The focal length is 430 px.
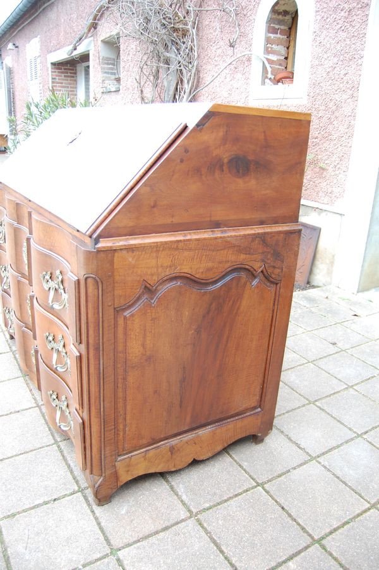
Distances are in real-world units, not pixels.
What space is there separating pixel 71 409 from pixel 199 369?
55 centimetres

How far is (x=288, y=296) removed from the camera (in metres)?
1.86

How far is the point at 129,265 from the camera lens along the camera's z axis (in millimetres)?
1404

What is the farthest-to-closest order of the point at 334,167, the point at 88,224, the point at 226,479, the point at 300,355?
the point at 334,167
the point at 300,355
the point at 226,479
the point at 88,224

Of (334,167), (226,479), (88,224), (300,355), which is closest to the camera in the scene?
(88,224)

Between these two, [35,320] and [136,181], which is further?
[35,320]

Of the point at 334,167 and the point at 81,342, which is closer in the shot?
the point at 81,342

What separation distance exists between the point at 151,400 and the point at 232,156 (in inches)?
37.2

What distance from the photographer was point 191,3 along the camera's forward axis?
5.25m

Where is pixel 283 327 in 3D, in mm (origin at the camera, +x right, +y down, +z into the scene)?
(416, 188, 1911)

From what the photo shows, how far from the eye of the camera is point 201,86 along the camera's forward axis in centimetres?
537

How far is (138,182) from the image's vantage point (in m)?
1.34

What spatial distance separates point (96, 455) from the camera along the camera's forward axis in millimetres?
1602

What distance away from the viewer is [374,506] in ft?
5.77

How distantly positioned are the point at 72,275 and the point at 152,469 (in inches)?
34.6

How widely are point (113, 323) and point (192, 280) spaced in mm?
325

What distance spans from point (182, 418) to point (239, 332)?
16.6 inches

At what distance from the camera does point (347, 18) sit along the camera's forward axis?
3.51 meters

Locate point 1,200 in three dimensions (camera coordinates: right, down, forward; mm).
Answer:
(-1032, -463, 2379)

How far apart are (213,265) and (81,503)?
1067mm

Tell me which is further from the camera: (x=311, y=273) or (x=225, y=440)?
(x=311, y=273)

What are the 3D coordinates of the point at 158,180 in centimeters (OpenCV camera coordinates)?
(-10, -33, 135)

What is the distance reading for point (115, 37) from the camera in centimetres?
694
